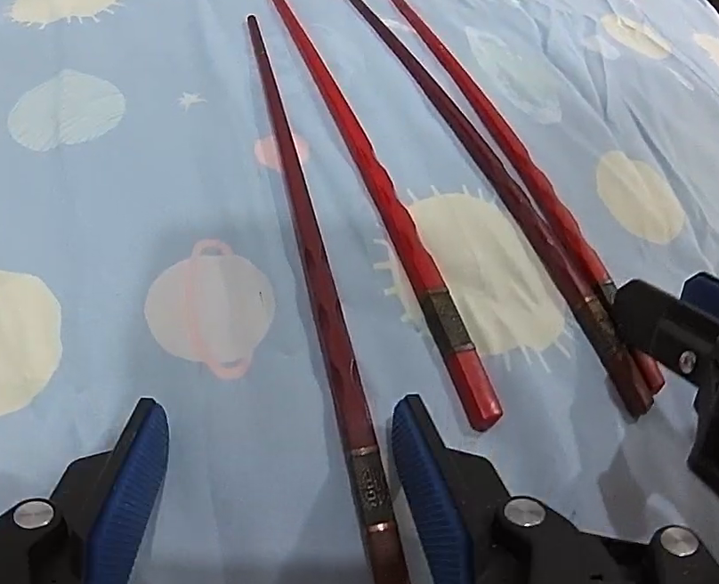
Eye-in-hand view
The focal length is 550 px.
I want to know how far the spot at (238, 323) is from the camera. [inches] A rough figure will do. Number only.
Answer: 6
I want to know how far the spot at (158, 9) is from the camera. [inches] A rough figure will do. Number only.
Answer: 9
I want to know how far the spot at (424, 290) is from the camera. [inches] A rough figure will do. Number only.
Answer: 6
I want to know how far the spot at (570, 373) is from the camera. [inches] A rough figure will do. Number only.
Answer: 6
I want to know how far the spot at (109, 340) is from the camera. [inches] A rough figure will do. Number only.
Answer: 5
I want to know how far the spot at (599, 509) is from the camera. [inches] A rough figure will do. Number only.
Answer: 5
